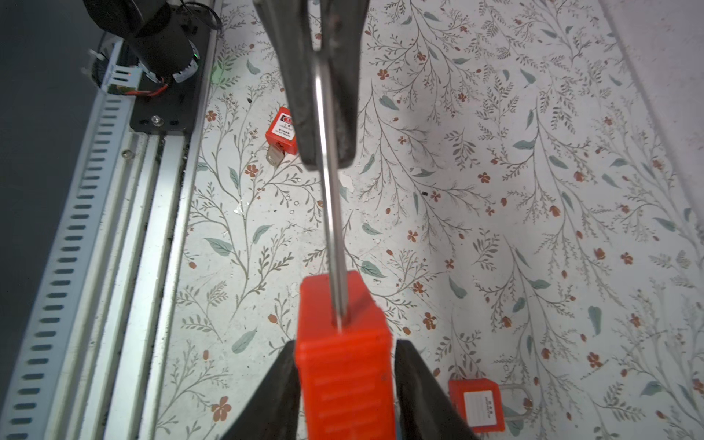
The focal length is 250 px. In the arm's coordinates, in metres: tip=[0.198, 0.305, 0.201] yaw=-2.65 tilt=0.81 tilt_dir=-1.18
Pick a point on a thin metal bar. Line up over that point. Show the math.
Thin metal bar: pixel (333, 248)
Going straight down, the gripper lands at: (347, 353)
Gap right in the image ≈ -0.008 m
Gap up in the image ≈ 0.029 m
Image right, in the arm's axes = (cos(yaw), sin(yaw)) = (cos(-2.65), sin(-2.65)) = (-0.882, -0.472)
Image up, in the arm's axes = (-sin(yaw), cos(yaw)) = (0.472, -0.882)
Move = gap right · image right + gap up · image up = -0.008 · (-0.882, -0.472) + 0.029 · (0.472, -0.882) = (0.021, -0.022) m
New position = tip + move = (0.198, 0.305) + (0.021, -0.022) = (0.219, 0.283) m
Distance to move = √(0.021² + (-0.022)²) = 0.030 m
Lined up before moving (within 0.02 m)? 0.030 ≥ 0.02, so no
